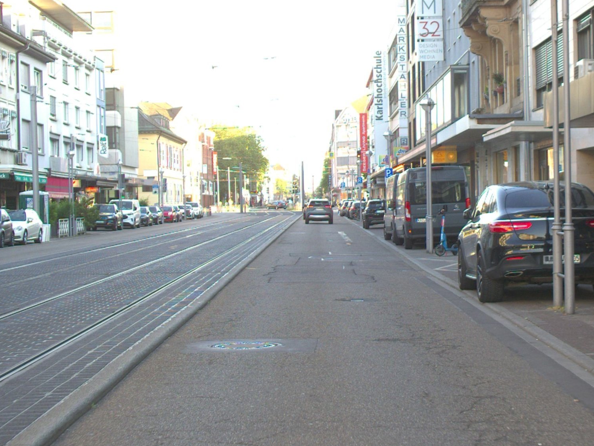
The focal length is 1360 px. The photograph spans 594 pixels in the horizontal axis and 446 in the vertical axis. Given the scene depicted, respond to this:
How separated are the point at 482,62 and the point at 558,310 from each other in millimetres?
39348

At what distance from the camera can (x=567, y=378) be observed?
38.1ft

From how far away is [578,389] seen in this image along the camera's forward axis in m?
10.9

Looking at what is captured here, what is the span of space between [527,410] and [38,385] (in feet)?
12.7

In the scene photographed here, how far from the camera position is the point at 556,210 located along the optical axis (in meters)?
18.7

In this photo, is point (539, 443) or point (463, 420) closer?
point (539, 443)

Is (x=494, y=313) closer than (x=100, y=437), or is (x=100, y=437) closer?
(x=100, y=437)

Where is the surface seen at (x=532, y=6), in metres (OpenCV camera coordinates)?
(7.31, -6.66, 41.98)

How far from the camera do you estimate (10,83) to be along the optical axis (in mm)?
70867

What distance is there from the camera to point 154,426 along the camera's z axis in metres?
9.20

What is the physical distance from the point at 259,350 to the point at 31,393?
12.7 ft

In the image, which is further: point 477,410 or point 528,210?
point 528,210

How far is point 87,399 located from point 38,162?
65931mm

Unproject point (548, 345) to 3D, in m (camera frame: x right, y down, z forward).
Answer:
(2.66, 1.29, 14.34)

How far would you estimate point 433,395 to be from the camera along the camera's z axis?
417 inches

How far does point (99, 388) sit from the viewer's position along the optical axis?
34.5ft

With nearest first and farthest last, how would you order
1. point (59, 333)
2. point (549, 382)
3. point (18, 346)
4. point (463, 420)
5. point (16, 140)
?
point (463, 420)
point (549, 382)
point (18, 346)
point (59, 333)
point (16, 140)

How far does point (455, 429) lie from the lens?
9.14 m

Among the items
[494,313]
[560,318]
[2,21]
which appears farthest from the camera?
[2,21]

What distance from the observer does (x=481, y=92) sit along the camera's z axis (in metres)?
56.5

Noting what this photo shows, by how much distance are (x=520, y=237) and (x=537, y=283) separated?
1087 millimetres

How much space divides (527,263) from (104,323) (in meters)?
5.88

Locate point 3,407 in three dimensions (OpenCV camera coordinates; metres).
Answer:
(-2.08, 1.30, 9.65)
